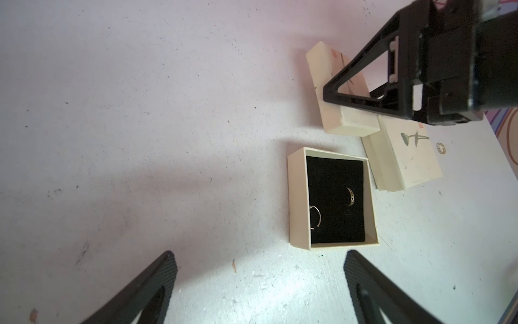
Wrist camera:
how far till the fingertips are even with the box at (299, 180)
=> Around 0.087 m forward.
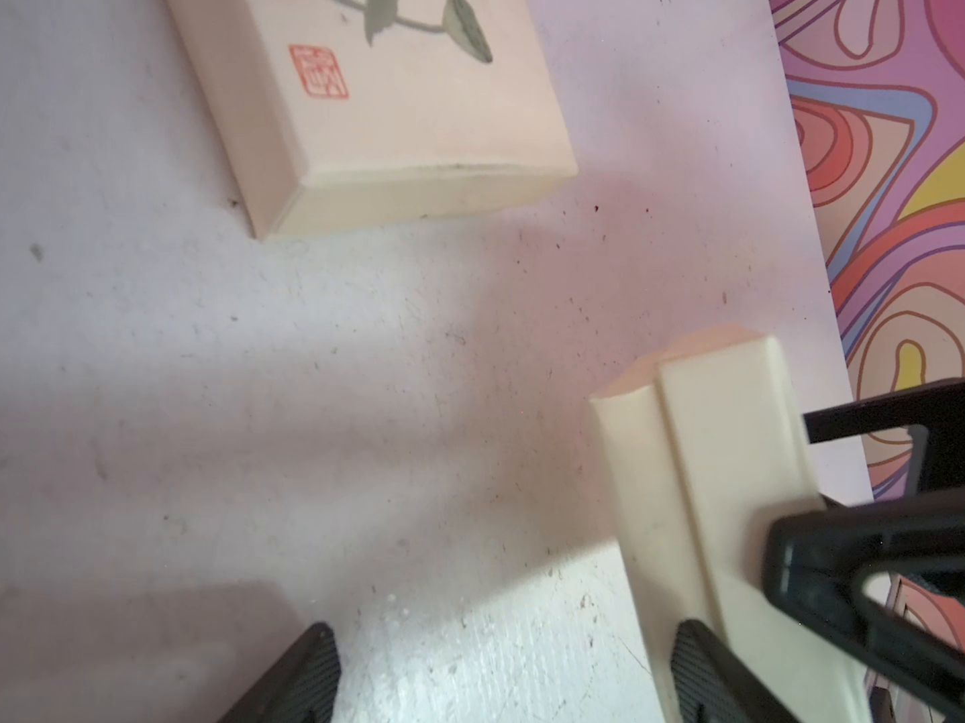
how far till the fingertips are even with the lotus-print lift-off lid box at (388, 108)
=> Around 0.044 m forward.
